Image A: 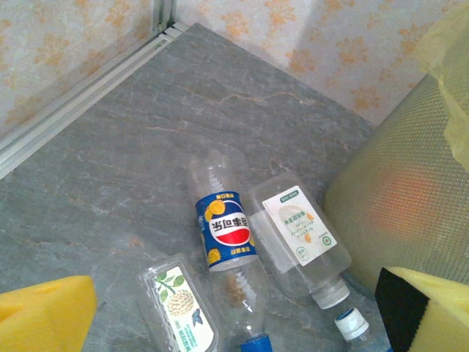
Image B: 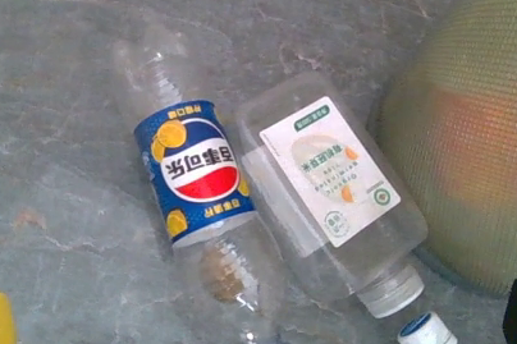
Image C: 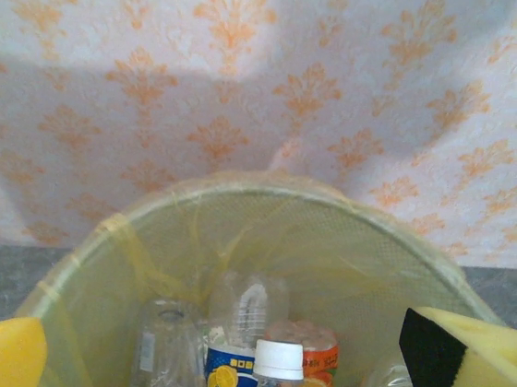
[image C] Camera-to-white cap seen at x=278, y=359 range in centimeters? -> around 22 cm
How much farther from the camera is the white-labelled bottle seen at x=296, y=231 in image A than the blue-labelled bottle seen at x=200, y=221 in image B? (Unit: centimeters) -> 6 cm
